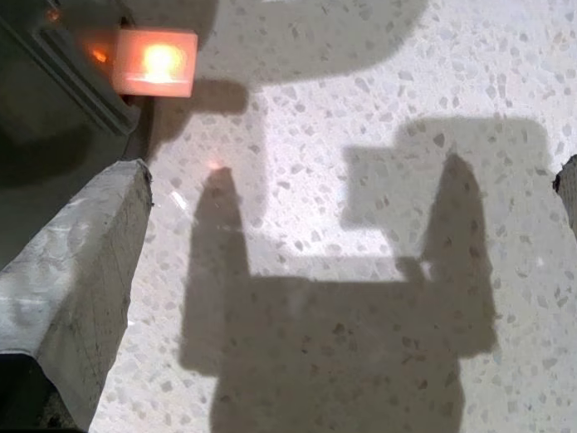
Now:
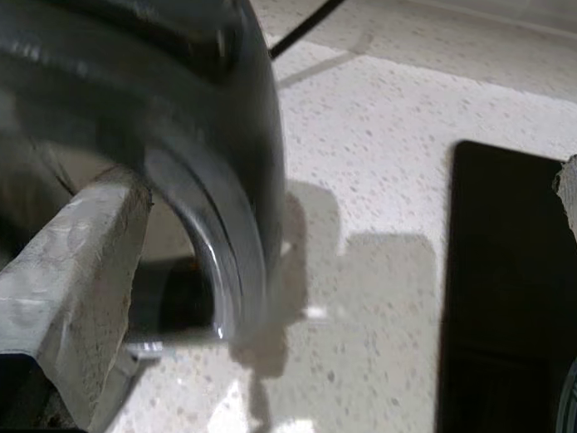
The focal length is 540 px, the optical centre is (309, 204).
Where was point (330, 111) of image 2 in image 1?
out of view
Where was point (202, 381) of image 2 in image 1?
[242, 156]
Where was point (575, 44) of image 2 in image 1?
out of view
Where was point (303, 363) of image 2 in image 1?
[389, 125]
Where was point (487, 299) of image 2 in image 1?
out of view
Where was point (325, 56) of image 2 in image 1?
out of view
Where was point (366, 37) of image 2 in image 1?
out of view
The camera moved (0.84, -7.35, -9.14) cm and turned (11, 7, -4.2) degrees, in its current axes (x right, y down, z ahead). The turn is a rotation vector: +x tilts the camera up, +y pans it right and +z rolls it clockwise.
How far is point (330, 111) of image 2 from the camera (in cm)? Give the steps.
Match in image 1: out of view, so can't triangulate
Estimated depth ~ 35.5 cm
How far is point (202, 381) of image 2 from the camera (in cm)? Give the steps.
Match in image 1: (242, 156)
Lens distortion: small
With the camera's turn undone = (242, 156) rotated by (-11, -7, 4.2) degrees = (173, 253)
Shift in y = 253 - 381 = -128 px
Pixels from centre = 253 - 204 = 49 px
Depth = (focal length * move down - pixels from centre * move ahead) / shift = (540 * (-7.35) - 49 * (-9.14)) / (-128) = (-3969 - (-447.86)) / (-128) = -3521.14 / (-128) = 27.5 cm
